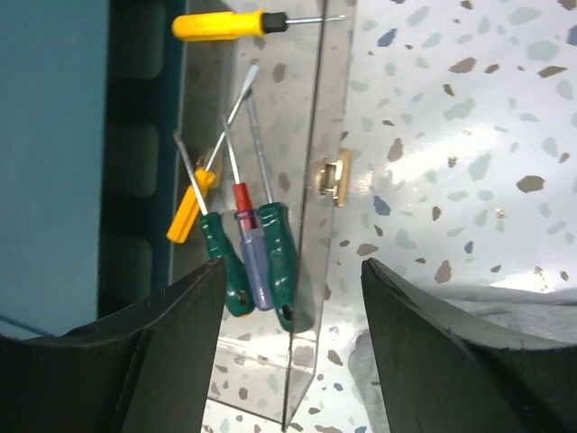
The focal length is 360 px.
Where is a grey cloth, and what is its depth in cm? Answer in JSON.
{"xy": [554, 322], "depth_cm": 26.9}
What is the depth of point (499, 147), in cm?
29.8
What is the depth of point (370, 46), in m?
0.331
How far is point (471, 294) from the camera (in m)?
0.314
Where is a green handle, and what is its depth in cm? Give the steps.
Pixel: (239, 301)
Opposite edges: (209, 212), (245, 315)
Span in pixels = √((245 − 209)² + (315 − 212)²) = 109 px
Physical span ≈ 8.6 cm
Depth = focal length × physical span / span in pixels = 360 × 8.6 / 109 = 28.4 cm
